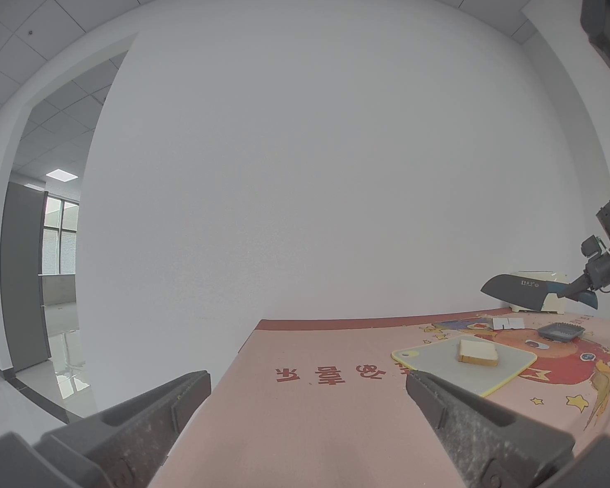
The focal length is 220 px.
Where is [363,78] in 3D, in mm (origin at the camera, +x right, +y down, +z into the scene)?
(230, -667, 742)

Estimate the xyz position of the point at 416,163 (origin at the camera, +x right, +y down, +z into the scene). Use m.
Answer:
(0.407, -0.305, 0.732)

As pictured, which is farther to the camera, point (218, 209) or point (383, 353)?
point (218, 209)

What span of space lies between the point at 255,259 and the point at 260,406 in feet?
1.63

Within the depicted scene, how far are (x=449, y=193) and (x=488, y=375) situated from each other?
691 millimetres

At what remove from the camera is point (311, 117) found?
2.358 feet

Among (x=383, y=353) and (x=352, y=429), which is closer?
(x=352, y=429)

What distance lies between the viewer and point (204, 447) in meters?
0.14

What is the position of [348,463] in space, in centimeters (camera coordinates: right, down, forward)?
(3.9, 18.7, 12.6)

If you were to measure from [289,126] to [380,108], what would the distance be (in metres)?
0.35

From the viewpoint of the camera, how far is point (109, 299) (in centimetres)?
64.0

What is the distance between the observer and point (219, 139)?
0.70 meters

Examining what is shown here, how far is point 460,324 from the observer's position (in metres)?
0.54

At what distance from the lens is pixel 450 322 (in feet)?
1.88

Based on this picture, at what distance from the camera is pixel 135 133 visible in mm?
703

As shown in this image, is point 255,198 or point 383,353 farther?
point 255,198

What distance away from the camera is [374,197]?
0.71m

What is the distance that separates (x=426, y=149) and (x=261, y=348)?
865mm

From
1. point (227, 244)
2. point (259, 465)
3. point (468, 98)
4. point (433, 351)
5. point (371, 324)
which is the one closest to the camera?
point (259, 465)

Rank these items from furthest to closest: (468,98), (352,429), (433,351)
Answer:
1. (468,98)
2. (433,351)
3. (352,429)

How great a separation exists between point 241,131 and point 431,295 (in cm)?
88.6

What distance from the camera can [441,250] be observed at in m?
0.71

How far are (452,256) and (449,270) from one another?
0.05 m
